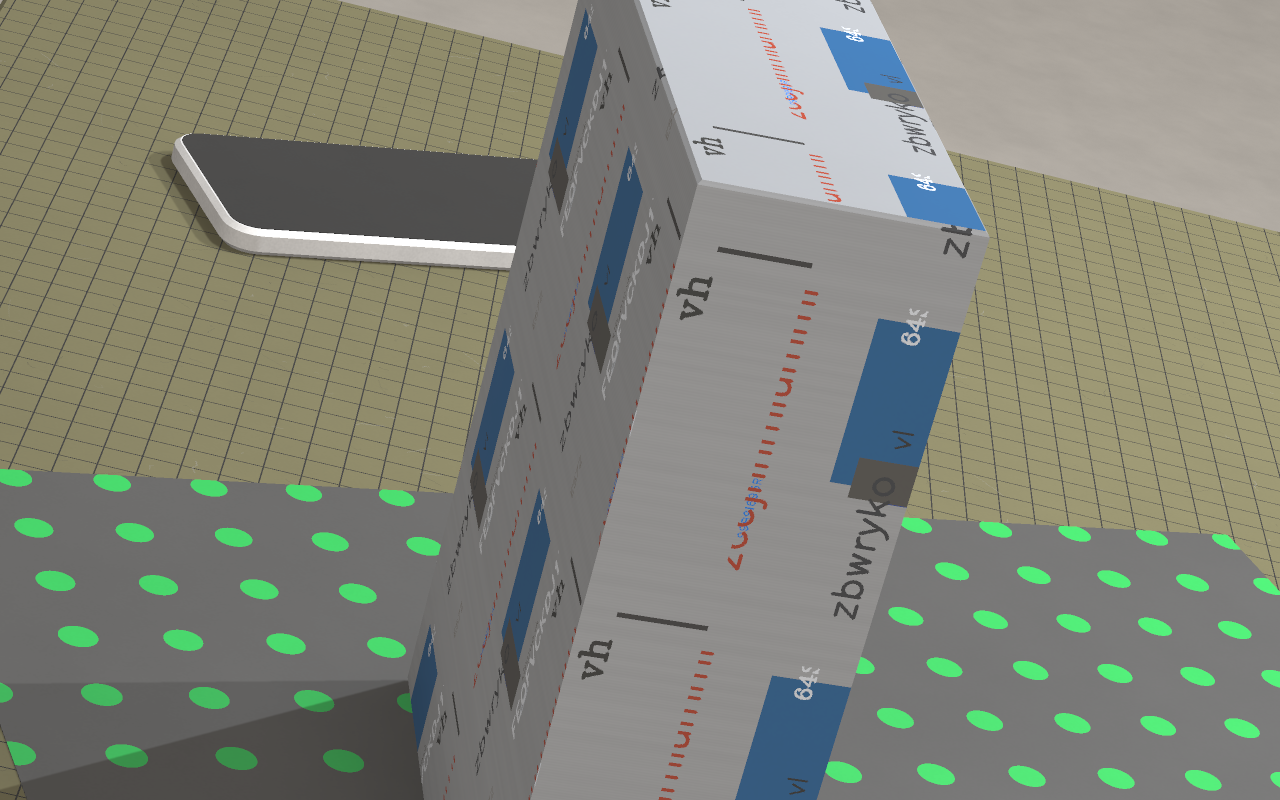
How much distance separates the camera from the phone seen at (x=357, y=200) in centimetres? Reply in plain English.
113.4 centimetres, roughly.
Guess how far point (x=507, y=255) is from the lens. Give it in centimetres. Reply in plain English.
The camera is 113.1 centimetres from point (x=507, y=255).
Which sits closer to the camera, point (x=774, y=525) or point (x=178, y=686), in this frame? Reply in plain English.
Point (x=774, y=525).
